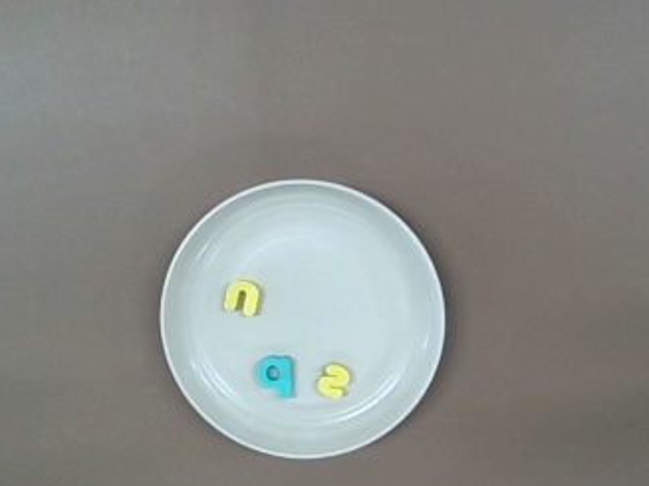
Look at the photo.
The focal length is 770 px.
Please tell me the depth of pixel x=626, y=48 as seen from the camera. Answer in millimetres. About 520 millimetres.
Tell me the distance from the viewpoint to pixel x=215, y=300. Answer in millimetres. About 554 millimetres.
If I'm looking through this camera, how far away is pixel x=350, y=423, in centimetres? About 55.2 centimetres.
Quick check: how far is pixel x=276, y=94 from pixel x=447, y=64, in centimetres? About 11.9 centimetres.
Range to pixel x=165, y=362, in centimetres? About 57.1 centimetres.
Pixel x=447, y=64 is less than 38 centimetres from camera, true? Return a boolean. False
